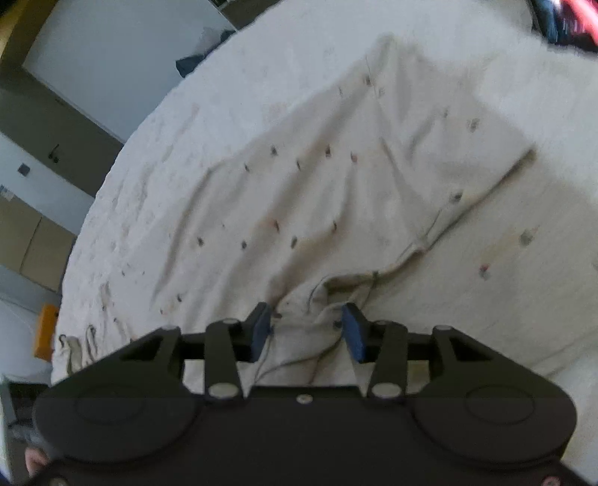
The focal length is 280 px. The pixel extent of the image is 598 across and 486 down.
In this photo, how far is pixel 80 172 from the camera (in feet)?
5.648

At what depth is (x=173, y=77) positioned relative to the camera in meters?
1.822

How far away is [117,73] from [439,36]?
2.637m

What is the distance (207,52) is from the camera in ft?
5.278

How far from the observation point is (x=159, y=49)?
158.5 cm

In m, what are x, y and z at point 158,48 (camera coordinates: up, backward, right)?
(1.625, -1.573, -1.212)

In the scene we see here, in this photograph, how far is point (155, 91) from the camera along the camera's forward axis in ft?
6.211

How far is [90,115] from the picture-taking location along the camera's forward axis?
1.892 m

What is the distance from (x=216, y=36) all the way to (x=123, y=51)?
34.24 inches

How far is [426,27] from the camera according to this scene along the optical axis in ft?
0.884

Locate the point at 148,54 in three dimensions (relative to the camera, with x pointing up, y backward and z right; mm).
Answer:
(1604, -1593, -1309)

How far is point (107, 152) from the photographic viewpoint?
6.709ft

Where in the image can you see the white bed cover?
(467, 48)

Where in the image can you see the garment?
(336, 179)
